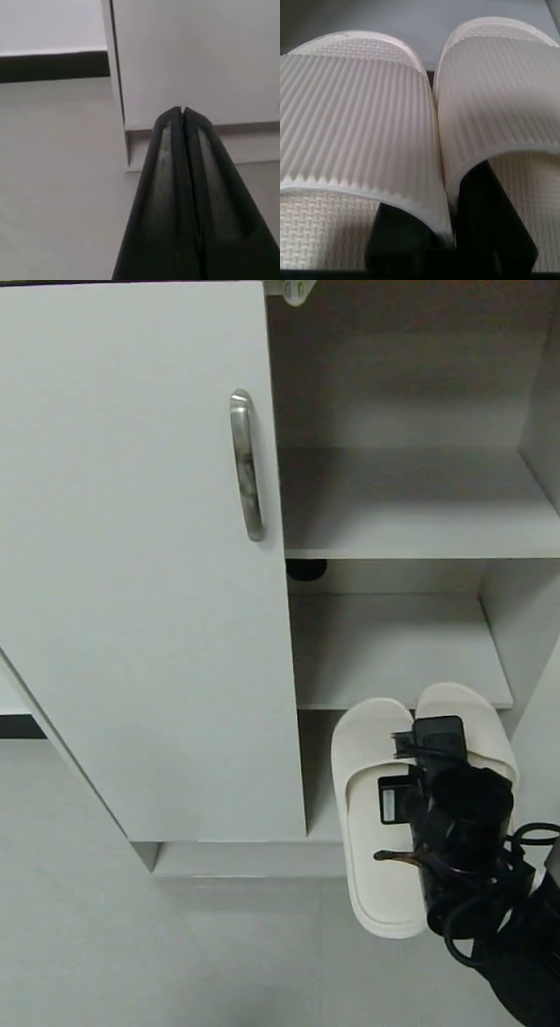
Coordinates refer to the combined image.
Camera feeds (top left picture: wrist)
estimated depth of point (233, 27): 495 mm
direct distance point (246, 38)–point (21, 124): 524 mm
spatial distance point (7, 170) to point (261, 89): 513 mm
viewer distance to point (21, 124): 832 mm
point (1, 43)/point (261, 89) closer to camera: Point (261, 89)
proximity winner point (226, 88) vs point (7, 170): Point (226, 88)
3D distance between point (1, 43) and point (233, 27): 528 mm
